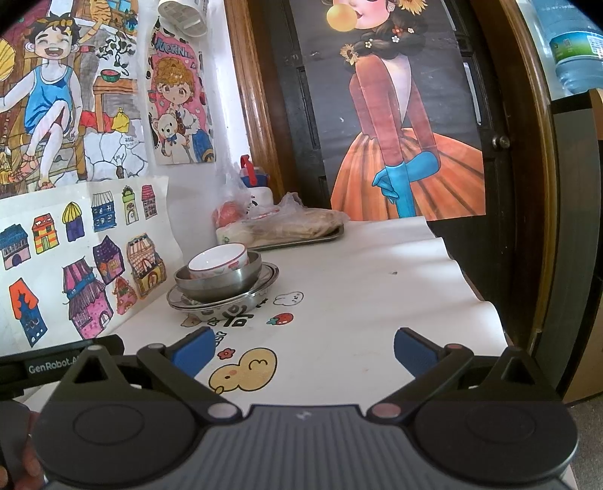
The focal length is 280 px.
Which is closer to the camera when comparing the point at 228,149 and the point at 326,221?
the point at 326,221

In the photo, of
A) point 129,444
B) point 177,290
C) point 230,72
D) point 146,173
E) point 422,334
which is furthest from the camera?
point 230,72

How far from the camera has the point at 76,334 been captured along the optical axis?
0.283m

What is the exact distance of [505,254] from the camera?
0.928 metres

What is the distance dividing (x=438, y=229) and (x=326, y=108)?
23.83 inches

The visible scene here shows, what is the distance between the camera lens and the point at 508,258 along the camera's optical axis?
3.044ft

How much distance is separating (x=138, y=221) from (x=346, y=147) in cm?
74.1

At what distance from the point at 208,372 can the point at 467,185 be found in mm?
1027

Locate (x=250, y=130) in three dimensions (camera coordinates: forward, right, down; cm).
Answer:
(74.5, -15.7, -38.5)

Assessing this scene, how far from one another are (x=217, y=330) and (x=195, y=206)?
0.388 meters

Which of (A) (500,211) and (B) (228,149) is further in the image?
(A) (500,211)

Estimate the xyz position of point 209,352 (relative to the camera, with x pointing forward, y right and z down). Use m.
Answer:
(0.114, -0.042, 0.040)

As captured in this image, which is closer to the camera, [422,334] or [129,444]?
[129,444]

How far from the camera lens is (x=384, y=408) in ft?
0.182

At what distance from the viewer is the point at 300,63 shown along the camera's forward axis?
0.840 metres

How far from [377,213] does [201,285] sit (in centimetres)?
79.4

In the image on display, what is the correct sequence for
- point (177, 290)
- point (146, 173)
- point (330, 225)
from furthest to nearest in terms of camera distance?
1. point (330, 225)
2. point (146, 173)
3. point (177, 290)

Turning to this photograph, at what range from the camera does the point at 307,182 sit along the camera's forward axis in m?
0.997

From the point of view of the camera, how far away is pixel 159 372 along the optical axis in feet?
0.220

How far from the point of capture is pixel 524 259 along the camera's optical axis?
82.8cm

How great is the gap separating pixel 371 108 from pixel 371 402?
953 mm

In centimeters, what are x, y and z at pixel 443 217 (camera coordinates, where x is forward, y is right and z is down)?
(94.5, 52.0, -16.9)

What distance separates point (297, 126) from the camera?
3.046 ft
